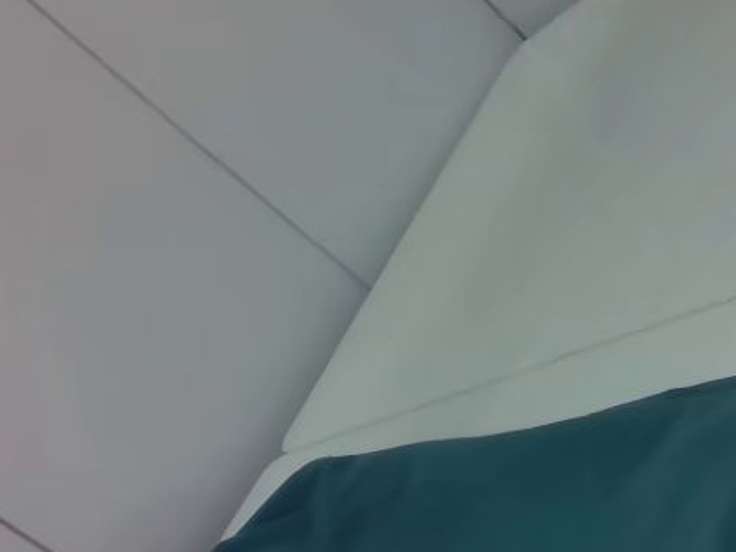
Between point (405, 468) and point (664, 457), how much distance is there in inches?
10.12

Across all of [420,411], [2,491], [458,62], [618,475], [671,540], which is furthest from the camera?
[458,62]

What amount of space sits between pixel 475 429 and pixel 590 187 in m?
0.235

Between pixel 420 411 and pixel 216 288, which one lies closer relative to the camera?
pixel 420 411

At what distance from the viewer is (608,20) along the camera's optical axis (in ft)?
3.619

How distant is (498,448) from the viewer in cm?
62.1

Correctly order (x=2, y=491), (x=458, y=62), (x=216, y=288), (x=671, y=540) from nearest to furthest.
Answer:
1. (x=671, y=540)
2. (x=2, y=491)
3. (x=216, y=288)
4. (x=458, y=62)

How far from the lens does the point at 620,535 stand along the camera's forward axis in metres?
0.464

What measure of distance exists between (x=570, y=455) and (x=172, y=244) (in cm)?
57.9

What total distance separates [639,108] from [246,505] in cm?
49.7

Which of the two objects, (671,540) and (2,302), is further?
(2,302)

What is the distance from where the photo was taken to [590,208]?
0.782m

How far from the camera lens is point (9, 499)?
919 millimetres

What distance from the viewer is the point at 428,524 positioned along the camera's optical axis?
0.628 meters

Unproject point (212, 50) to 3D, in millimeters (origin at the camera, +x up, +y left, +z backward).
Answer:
(223, 152, -1092)

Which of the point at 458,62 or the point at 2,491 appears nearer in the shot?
the point at 2,491

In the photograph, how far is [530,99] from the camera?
3.703ft

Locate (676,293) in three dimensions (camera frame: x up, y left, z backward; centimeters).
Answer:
(-1.0, -17.2, -58.6)

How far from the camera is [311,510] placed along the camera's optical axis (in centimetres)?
76.0

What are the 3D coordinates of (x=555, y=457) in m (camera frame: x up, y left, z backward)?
(-0.097, -0.099, -0.560)

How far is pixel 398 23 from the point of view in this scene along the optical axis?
3.984ft

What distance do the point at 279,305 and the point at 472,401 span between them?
398 millimetres

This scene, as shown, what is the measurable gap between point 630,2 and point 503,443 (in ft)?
2.008
